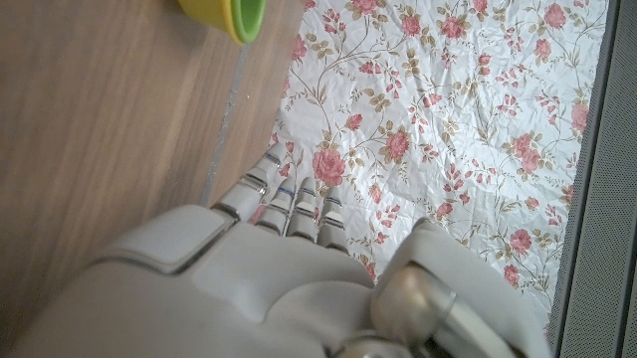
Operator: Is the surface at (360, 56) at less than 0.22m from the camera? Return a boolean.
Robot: False
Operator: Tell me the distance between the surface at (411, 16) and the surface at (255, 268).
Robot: 0.686m
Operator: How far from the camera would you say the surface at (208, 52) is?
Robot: 0.172m
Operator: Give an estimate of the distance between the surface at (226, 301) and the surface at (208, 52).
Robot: 0.183m
